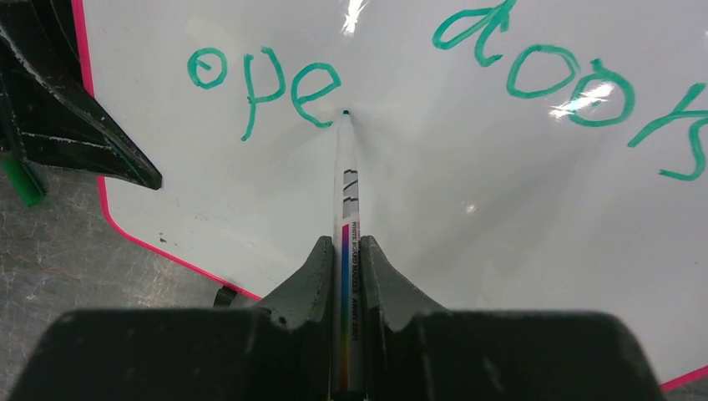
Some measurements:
Q1. Can you tell me which is farther away, the surface at (176,357) or the surface at (245,111)?
A1. surface at (245,111)

Q2. The surface at (414,114) or the surface at (455,264), farther from camera?
A2. surface at (455,264)

Q3. depth check: the surface at (179,24) vs the surface at (88,281), which is farther
A3. surface at (88,281)

Q4. Tell me the distance from the viewpoint to the surface at (533,106). (Unit: inches) Round it.
A4. 6

Q5. Could you work out the distance between the surface at (533,106) and the surface at (176,357) (inches)? Round it.
A5. 7

Q6. What is the true 3D distance from the surface at (455,264) to the surface at (414,114) (inches)? Round it.
A6. 4

